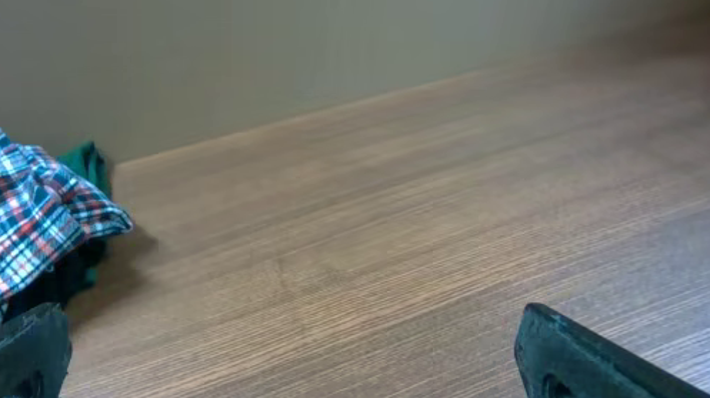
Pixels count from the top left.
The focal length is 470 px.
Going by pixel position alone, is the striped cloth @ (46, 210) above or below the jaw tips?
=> Above.
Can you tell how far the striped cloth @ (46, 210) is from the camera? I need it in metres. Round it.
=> 0.34 m.
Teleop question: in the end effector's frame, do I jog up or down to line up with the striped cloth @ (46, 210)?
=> Down.
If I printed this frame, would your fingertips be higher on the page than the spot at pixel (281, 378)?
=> Yes.
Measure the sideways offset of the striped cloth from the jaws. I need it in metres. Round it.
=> 0.18 m left.
